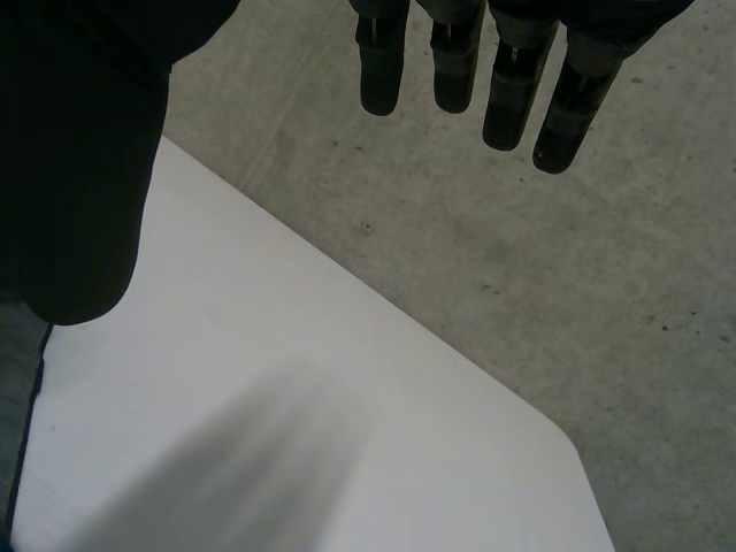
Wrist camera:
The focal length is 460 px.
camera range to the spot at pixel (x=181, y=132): 75 centimetres
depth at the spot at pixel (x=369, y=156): 68 centimetres
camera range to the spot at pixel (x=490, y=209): 66 centimetres
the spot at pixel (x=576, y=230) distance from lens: 64 centimetres
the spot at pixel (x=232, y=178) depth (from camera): 74 centimetres
